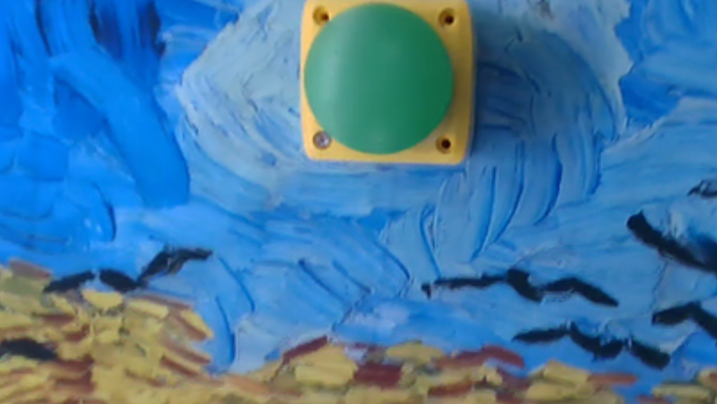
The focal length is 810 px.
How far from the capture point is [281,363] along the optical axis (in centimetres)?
42.1

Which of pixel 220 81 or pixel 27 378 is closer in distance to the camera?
pixel 220 81

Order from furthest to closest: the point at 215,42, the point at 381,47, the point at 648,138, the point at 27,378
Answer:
the point at 27,378 → the point at 215,42 → the point at 648,138 → the point at 381,47

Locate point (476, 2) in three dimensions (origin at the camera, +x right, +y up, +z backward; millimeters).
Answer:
(56, 95, -385)

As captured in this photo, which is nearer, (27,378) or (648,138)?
(648,138)

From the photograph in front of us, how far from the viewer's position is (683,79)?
14.66 inches

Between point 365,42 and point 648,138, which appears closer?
point 365,42

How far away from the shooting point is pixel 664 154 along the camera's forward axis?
0.377 meters

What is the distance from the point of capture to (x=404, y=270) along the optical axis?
405 mm

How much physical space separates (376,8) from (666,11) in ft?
0.490

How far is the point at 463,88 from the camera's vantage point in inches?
12.86

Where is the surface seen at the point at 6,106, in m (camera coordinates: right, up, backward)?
(-0.177, 0.048, -0.431)

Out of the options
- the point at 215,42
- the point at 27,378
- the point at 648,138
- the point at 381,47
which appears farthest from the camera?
the point at 27,378

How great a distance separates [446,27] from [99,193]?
0.677 ft

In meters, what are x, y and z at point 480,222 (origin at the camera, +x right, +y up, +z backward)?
(0.060, -0.010, -0.396)

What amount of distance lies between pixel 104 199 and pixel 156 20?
94mm

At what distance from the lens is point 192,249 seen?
423mm

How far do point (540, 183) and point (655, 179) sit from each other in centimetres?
5.5

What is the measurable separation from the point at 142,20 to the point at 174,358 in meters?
0.172

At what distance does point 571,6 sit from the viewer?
378mm

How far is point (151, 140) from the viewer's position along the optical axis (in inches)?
16.56

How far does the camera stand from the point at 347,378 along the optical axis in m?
0.416

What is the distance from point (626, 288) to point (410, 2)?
0.576 ft
